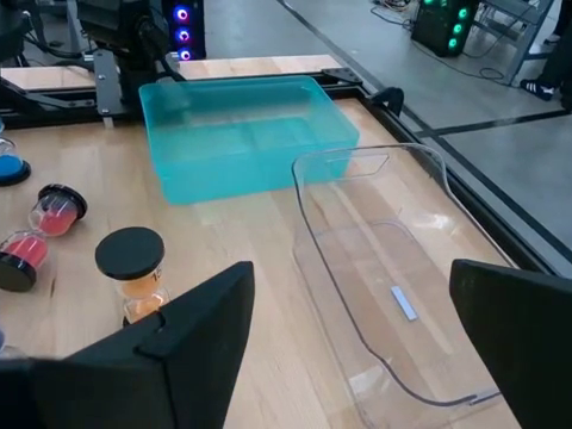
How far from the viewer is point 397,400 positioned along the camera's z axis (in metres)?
0.322

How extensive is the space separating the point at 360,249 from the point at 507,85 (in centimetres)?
316.0

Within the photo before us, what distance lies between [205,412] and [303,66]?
2.599ft

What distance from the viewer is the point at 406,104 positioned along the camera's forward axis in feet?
8.264

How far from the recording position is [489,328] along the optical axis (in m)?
0.085

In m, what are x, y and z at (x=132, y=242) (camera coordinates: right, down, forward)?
(-0.113, 0.021, 0.299)

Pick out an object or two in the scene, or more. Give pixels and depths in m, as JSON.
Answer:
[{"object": "red-sand timer", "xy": [31, 242], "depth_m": 0.379}]

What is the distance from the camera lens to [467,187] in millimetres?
516

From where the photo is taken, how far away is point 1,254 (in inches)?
13.95

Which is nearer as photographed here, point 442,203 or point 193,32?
point 442,203

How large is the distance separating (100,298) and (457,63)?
11.383 feet

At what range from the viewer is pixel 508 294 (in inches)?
3.01

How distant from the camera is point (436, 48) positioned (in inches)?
127.48

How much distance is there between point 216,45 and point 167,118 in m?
2.545

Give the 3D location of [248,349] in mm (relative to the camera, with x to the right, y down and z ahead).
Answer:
(-32, 120, 348)

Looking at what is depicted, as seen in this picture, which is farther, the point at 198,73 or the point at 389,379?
the point at 198,73

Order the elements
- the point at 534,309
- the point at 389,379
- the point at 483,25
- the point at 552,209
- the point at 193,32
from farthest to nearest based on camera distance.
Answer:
the point at 483,25 → the point at 193,32 → the point at 552,209 → the point at 389,379 → the point at 534,309

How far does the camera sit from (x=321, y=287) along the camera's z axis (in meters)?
0.402
